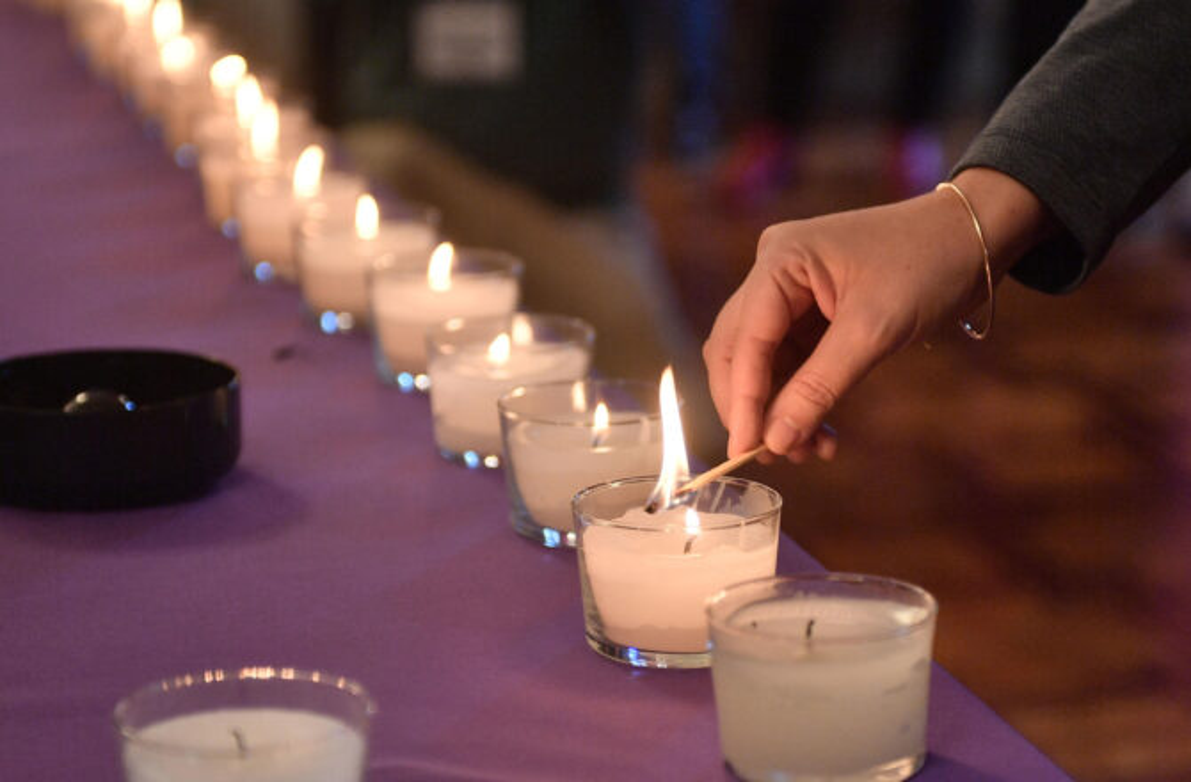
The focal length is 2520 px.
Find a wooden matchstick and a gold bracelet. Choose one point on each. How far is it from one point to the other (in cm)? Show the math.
Wooden matchstick: at (720, 470), depth ≈ 93.9 cm
Gold bracelet: at (985, 258), depth ≈ 103.8 cm
Gap in the image plane ≈ 14.2 cm
Depth gap = 103.8 - 93.9 = 9.9 cm
Total distance = √(gap in the image plane² + depth gap²) = √(14.2² + 9.9²) = 17.3 cm
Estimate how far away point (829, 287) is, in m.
0.999
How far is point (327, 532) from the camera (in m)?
1.047
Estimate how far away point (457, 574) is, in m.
0.991
